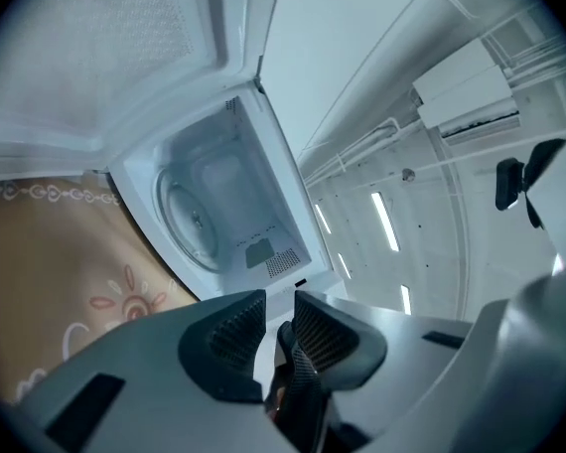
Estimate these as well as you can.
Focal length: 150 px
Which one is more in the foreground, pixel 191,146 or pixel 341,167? pixel 191,146
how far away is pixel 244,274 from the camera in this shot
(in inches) 11.9
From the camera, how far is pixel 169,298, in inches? 7.0
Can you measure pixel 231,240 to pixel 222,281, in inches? 7.3
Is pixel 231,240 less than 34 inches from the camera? Yes.
